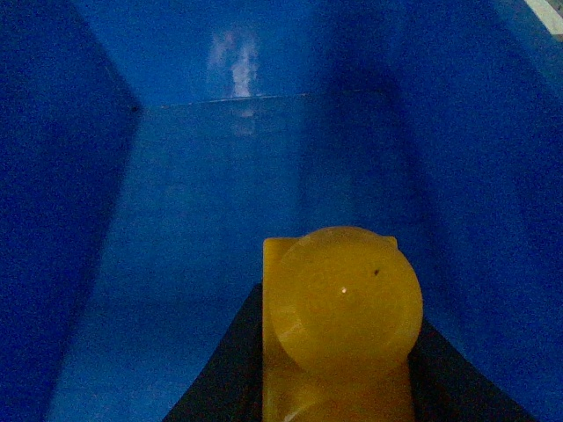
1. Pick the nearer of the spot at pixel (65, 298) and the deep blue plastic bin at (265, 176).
The spot at pixel (65, 298)
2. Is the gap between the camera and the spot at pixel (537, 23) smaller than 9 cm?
No
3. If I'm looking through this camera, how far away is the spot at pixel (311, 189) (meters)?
About 0.345 m
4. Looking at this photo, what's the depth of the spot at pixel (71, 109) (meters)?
About 0.314 m
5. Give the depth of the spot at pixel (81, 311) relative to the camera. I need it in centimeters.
About 29.5 cm
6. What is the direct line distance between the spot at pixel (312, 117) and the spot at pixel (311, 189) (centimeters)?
About 9.8 cm
